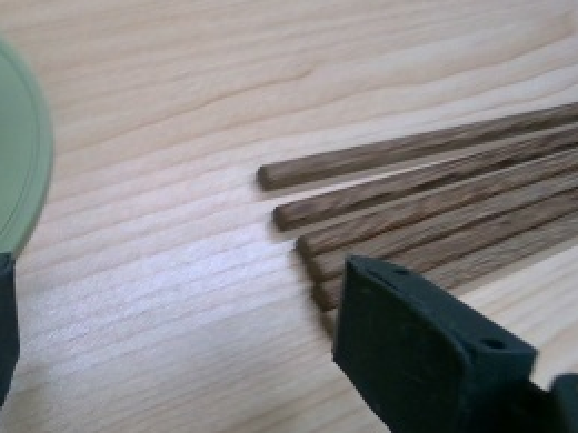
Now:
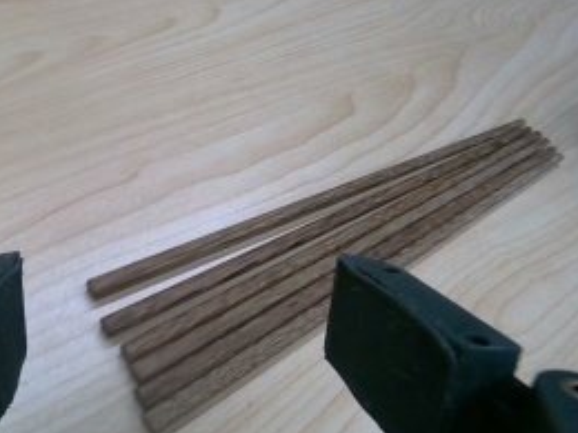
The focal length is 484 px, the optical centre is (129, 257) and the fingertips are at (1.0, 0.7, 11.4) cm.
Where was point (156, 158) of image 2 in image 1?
[333, 59]
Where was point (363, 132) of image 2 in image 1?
out of view
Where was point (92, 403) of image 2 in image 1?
[261, 294]
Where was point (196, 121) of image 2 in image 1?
[378, 26]
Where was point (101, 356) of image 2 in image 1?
[272, 248]
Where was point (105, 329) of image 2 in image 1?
[279, 220]
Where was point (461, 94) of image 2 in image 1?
out of view
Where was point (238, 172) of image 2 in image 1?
[430, 82]
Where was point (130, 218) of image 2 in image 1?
[303, 115]
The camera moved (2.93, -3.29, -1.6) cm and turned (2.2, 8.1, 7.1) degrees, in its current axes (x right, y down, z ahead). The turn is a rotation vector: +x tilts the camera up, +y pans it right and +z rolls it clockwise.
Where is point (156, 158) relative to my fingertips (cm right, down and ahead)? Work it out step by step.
Same point in image 1: (333, 59)
Lens distortion: small
Corrected for the turn = (333, 59) rotated by (-2.2, -8.1, -7.1) degrees = (231, 70)
Disparity in y = 70 - 158 = -88 px
Pixels from centre = 70 - 257 = -187 px
Depth = (focal length * move down - pixels from centre * move ahead) / disparity = (484 * (-3.29) - (-187) * (-1.6)) / (-88) = (-1592.36 - 299.2) / (-88) = -1891.56 / (-88) = 21.5 cm
Right of the camera = (x - centre x) * depth / focal length = (156 - 129) * 21.5 / 484 = 1.2 cm
Down from the camera = (y - centre y) * depth / focal length = (158 - 257) * 21.5 / 484 = -4.4 cm
From the fingertips = (right, down, depth) - fingertips = (1.2, -4.4, 21.5) - (1.0, 0.7, 11.4) = (0.2, -5.1, 10.1) cm
Is that point where the fingertips would close? no
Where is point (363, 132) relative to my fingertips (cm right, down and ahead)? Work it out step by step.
Same point in image 1: out of view, so can't triangulate
Depth ~ 23.6 cm
Right of the camera = (x - centre x) * depth / focal length = (363 - 129) * 23.6 / 484 = 11.4 cm
Down from the camera = (y - centre y) * depth / focal length = (132 - 257) * 23.6 / 484 = -6.1 cm
From the fingertips = (right, down, depth) - fingertips = (11.4, -6.1, 23.6) - (1.0, 0.7, 11.4) = (10.4, -6.8, 12.2) cm
Is that point where the fingertips would close? no
